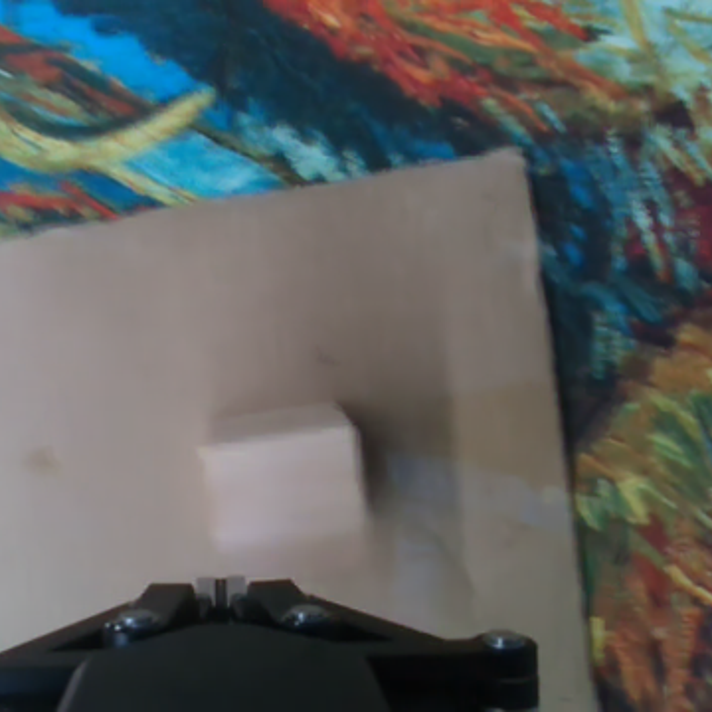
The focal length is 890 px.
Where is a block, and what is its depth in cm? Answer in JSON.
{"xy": [281, 461], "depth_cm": 35.6}
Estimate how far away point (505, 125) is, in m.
0.41
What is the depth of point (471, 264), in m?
0.41
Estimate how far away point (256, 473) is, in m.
0.36
